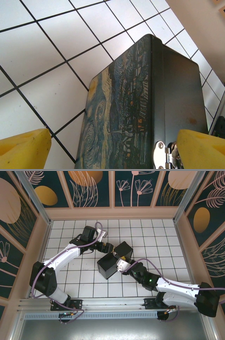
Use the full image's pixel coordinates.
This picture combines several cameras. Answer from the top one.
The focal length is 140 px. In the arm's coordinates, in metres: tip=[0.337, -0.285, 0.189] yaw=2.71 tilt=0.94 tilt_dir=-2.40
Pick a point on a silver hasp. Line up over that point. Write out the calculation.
Silver hasp: pixel (162, 155)
Where the gripper would land: (64, 138)
Gap right in the image ≈ 0.041 m
Gap up in the image ≈ -0.013 m
Image right, in the arm's axes = (cos(yaw), sin(yaw)) = (cos(2.71), sin(2.71)) = (-0.908, 0.418)
Image up, in the arm's axes = (-sin(yaw), cos(yaw)) = (-0.418, -0.908)
Move = gap right * image right + gap up * image up = 0.041 * (-0.908, 0.418) + (-0.013) * (-0.418, -0.908) = (-0.032, 0.029) m
Goal = tip + move = (0.337, -0.285) + (-0.032, 0.029) = (0.305, -0.256) m
Distance to move = sqrt((-0.032)^2 + 0.029^2) = 0.043 m
Lined up to begin with (within 0.02 m)? 0.043 >= 0.02, so no
